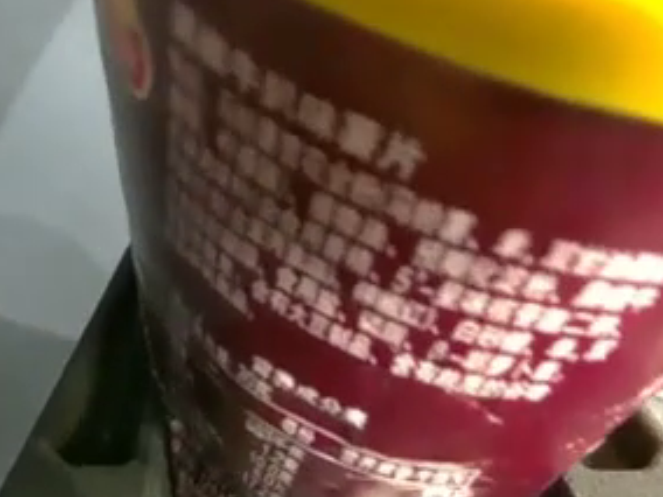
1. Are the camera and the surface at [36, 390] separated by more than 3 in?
yes
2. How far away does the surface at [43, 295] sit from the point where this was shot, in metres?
0.234
